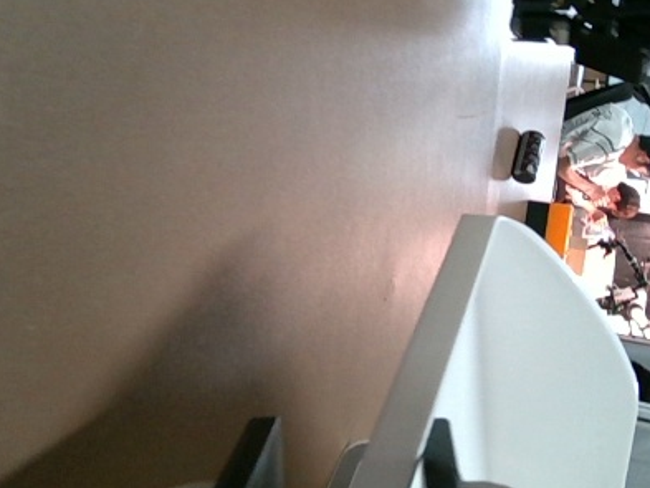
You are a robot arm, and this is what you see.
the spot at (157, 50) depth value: 16 cm
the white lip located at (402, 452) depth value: 14 cm
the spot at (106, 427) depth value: 17 cm
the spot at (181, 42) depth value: 17 cm
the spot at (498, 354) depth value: 24 cm
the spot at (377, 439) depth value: 15 cm
